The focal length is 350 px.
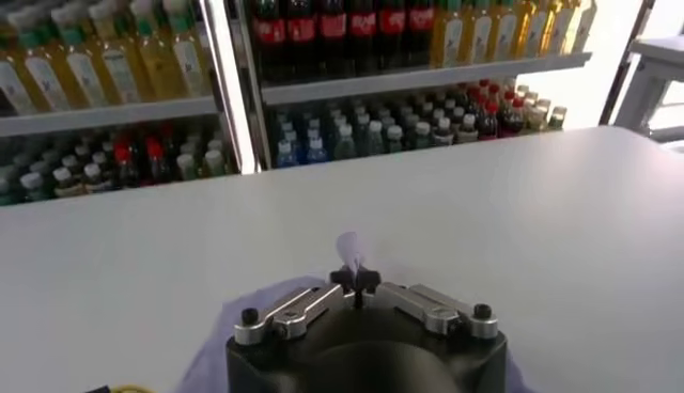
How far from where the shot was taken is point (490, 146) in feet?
1.258

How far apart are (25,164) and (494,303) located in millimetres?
1169

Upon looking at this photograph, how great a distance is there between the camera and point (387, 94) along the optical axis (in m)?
1.133

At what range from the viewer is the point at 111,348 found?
0.657 feet

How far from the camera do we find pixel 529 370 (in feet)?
0.590

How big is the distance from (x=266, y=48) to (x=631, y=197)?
2.412ft

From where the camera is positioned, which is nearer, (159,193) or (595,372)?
(595,372)

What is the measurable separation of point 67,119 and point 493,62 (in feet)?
3.325

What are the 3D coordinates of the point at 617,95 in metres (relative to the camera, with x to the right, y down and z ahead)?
(0.705, -0.266, 0.900)

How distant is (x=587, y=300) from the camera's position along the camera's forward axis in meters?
0.213

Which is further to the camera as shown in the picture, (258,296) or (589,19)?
(589,19)

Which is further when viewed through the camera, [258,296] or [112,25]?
[112,25]

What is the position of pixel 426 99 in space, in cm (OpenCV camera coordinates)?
(26.1, -31.6, 112.6)

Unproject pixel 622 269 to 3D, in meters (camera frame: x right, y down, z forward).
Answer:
(0.185, 0.048, 0.231)

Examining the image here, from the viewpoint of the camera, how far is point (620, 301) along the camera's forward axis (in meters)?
0.211

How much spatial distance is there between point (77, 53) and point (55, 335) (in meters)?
0.752

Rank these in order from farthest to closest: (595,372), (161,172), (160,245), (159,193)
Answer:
1. (161,172)
2. (159,193)
3. (160,245)
4. (595,372)

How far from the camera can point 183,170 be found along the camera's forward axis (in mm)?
891

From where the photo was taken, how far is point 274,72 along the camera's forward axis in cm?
83.1

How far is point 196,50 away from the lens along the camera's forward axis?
76.2 centimetres

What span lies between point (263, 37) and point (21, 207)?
1.948 feet

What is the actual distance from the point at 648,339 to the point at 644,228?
11.0 cm

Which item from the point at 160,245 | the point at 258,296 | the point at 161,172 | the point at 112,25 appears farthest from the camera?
the point at 161,172
